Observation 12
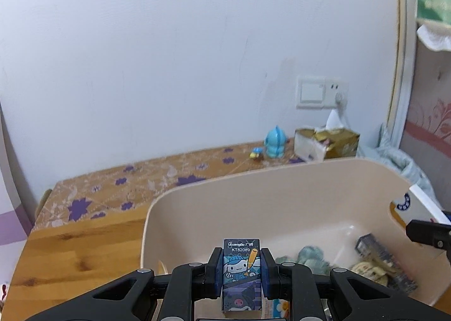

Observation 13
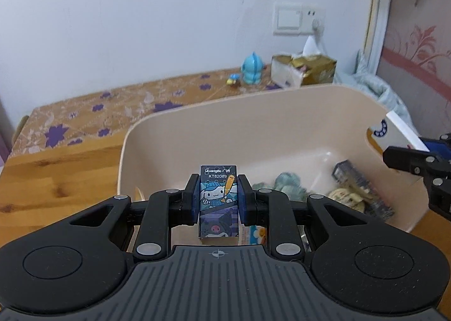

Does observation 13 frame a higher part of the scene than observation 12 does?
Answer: no
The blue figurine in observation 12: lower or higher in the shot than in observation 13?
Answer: lower
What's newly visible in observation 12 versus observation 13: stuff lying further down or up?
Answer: up
